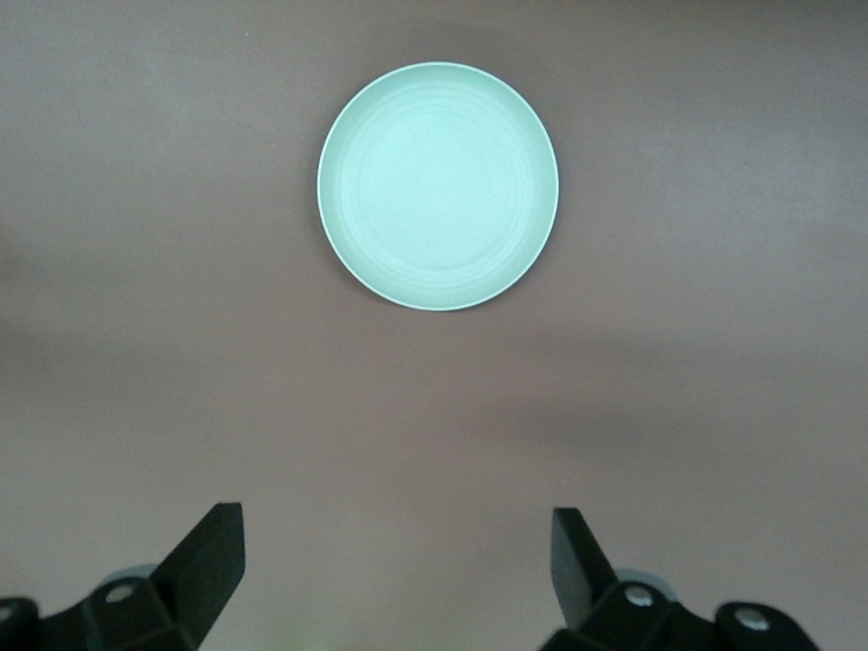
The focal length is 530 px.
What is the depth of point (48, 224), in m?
0.508
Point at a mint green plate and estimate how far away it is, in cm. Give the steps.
Pixel: (438, 176)
Edge pixels: (438, 63), (438, 309)
Span in the image = 309 - 63 = 246 px
Real span ~ 22.7 cm
Distance from the camera = focal length * real span / span in the image = 530 * 22.7 / 246 = 48.9 cm
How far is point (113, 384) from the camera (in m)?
0.548
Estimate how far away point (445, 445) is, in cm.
57.6
